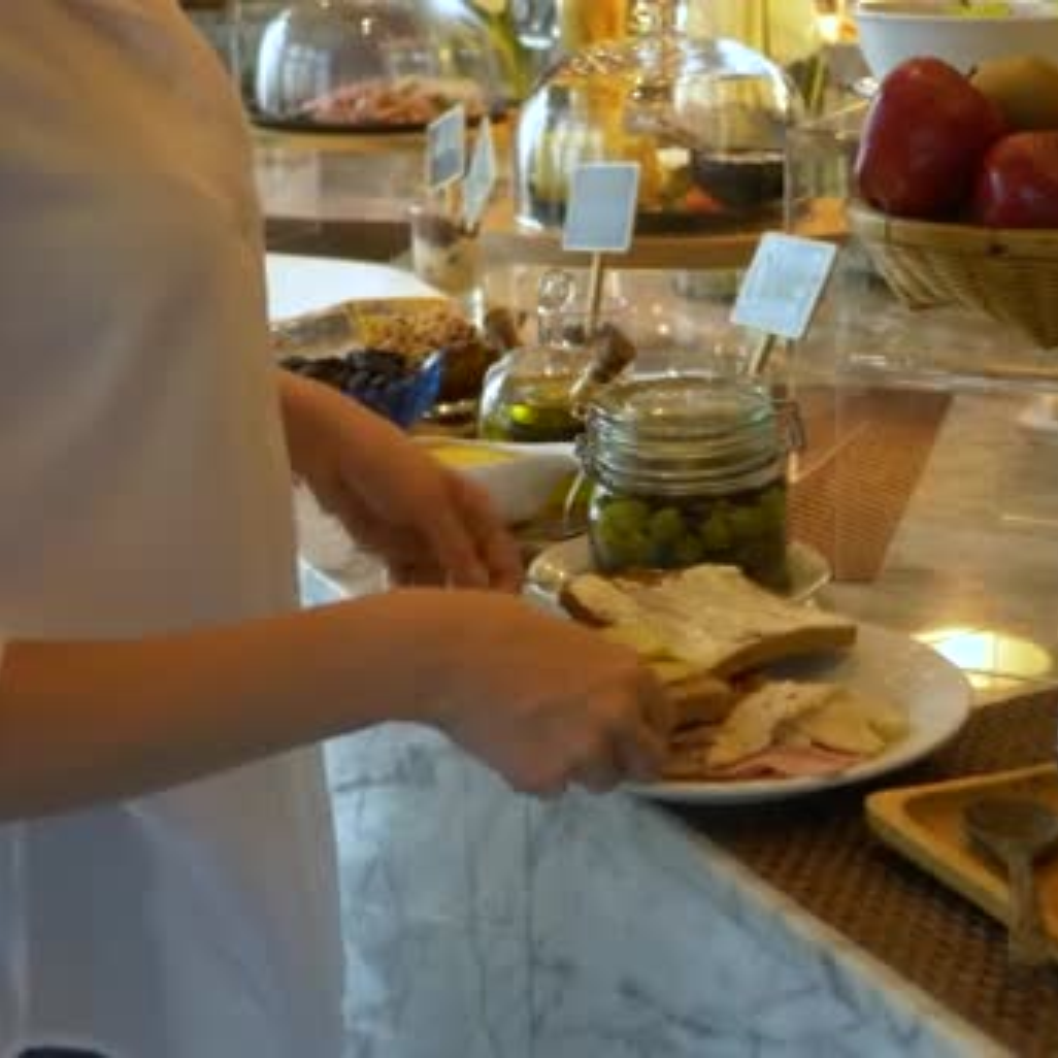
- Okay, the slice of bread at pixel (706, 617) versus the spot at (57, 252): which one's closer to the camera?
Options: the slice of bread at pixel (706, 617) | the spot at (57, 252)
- the spot at (57, 252)
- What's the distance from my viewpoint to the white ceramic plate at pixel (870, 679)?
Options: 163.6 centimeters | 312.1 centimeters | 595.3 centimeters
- 163.6 centimeters
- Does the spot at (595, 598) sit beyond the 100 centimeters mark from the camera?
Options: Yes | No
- Yes
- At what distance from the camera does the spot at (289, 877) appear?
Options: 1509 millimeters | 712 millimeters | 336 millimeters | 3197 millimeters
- 1509 millimeters
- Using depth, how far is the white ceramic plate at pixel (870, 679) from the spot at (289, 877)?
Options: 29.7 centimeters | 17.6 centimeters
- 29.7 centimeters
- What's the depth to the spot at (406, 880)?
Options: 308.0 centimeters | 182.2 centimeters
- 182.2 centimeters
